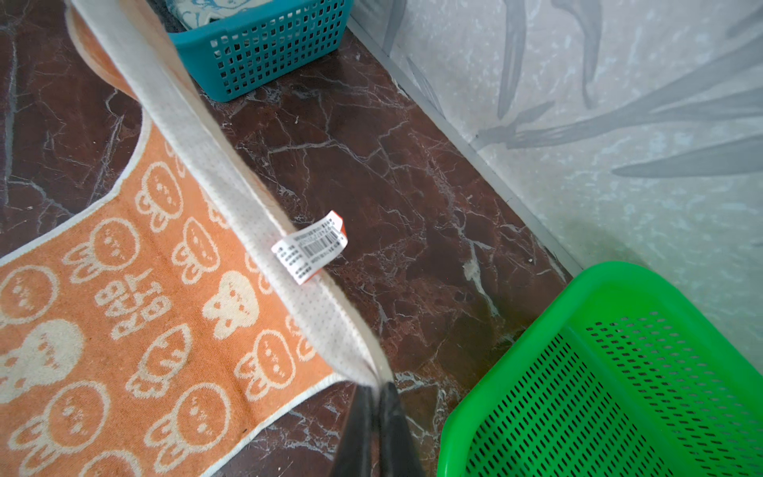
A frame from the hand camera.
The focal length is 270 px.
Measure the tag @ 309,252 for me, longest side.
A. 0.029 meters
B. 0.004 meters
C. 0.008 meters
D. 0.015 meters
A.
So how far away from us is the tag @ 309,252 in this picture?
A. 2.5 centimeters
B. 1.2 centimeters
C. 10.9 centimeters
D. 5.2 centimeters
C.
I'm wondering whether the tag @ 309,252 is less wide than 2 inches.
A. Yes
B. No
A.
